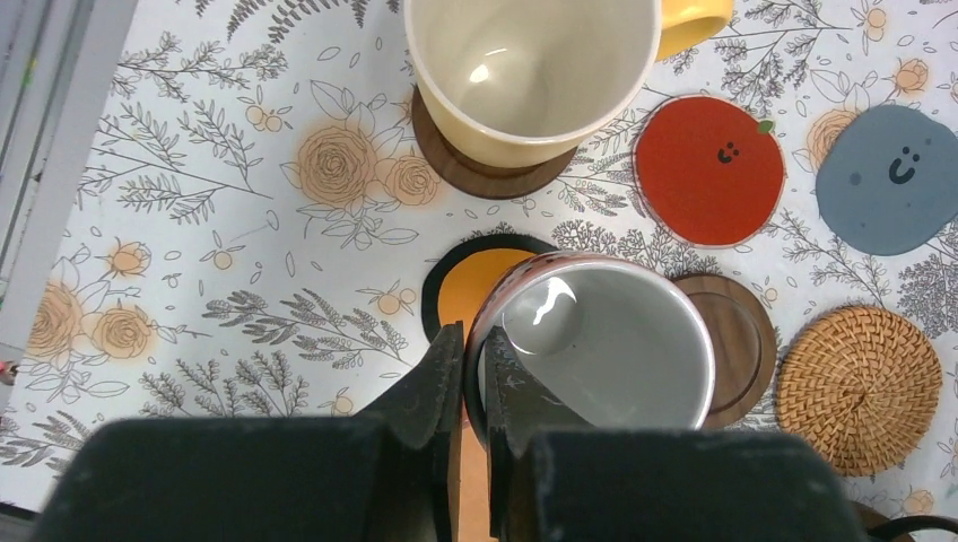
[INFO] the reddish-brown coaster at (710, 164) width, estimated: 86mm
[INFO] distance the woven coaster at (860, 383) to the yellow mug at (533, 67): 257mm
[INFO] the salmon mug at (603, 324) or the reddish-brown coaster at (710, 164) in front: the salmon mug
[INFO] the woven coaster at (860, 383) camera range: 276mm
